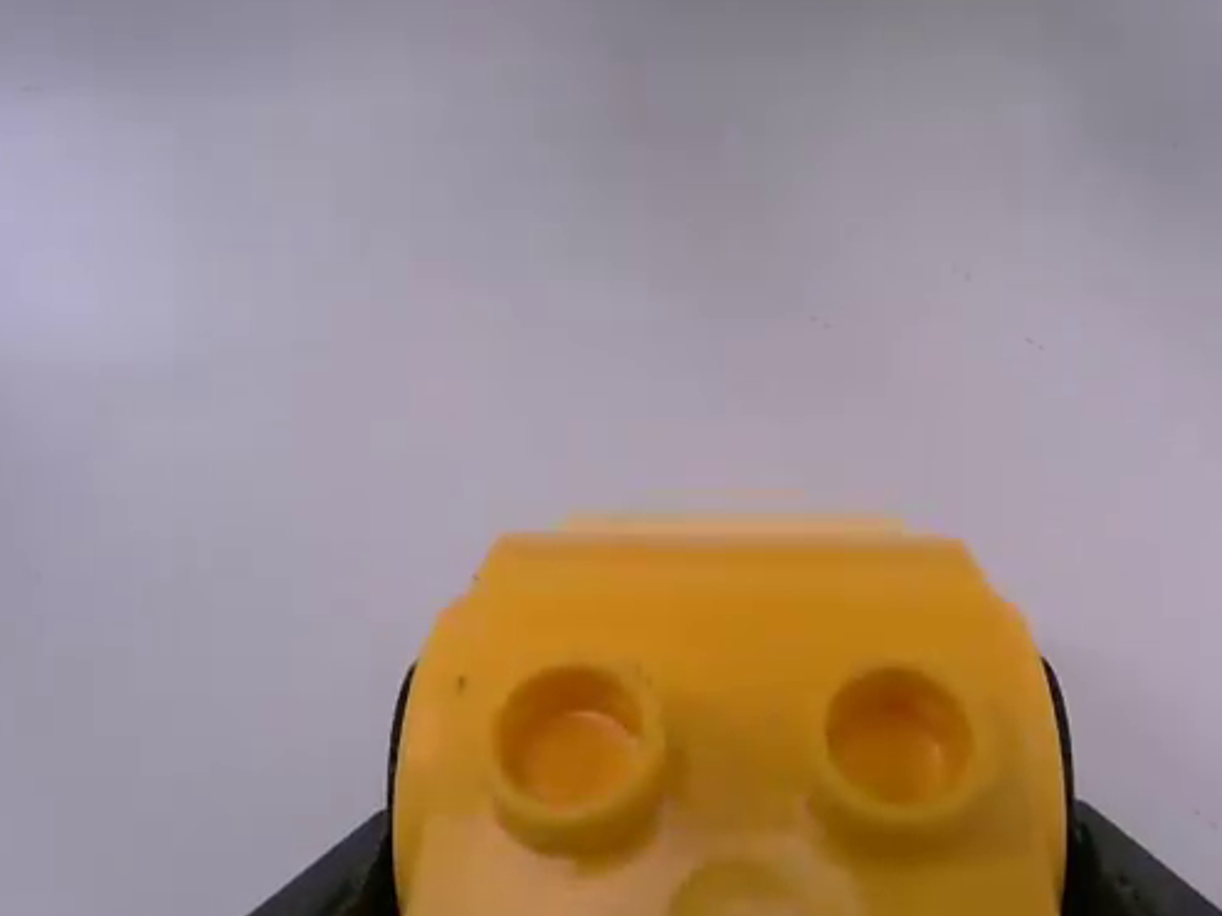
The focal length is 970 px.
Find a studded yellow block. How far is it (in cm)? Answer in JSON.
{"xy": [734, 783], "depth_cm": 7.0}
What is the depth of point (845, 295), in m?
0.156
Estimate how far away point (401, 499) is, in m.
0.133
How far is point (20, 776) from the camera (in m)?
0.110
